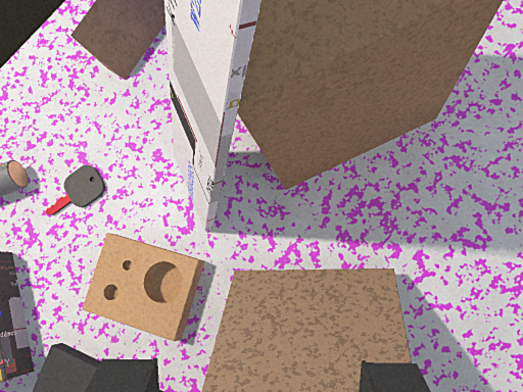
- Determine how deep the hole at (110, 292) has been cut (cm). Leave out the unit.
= 0.7
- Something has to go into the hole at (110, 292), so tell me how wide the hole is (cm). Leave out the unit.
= 1.0
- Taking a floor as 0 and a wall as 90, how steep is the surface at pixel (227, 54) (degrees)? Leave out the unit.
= 70
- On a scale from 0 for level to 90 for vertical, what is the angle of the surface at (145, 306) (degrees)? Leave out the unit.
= 0
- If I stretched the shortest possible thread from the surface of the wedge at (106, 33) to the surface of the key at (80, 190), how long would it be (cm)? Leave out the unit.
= 6.6
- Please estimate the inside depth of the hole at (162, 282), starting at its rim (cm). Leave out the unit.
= 1.2
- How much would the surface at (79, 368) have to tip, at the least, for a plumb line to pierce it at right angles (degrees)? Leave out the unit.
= 0
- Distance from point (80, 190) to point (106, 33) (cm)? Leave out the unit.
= 10.8
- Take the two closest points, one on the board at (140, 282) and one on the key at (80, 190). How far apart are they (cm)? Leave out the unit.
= 3.0
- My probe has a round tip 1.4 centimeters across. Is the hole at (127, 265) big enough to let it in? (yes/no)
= no
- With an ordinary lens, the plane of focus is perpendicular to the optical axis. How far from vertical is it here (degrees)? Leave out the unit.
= 75
